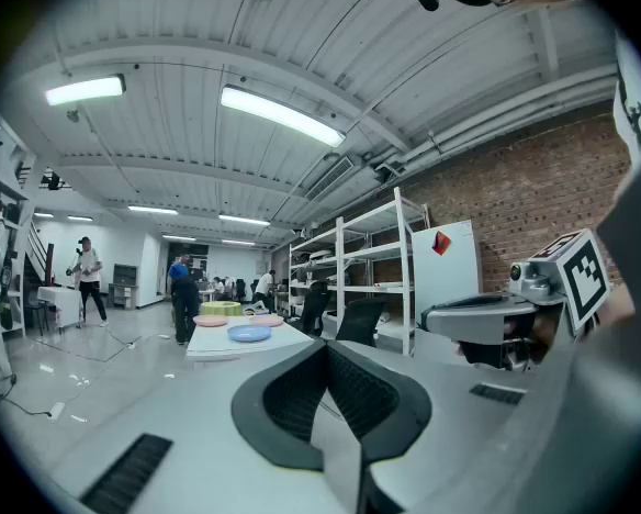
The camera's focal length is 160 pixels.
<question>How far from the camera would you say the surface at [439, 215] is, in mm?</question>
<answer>That's 1717 millimeters.</answer>
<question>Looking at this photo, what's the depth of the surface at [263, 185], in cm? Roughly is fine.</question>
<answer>The depth is 275 centimeters.</answer>
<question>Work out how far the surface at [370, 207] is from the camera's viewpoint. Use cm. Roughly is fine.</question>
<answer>270 centimeters.</answer>
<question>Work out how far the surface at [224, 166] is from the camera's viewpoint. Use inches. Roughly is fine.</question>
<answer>About 94 inches.</answer>
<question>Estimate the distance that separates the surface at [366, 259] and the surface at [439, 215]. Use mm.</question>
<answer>Approximately 1253 millimeters.</answer>
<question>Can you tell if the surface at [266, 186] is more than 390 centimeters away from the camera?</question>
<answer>No</answer>
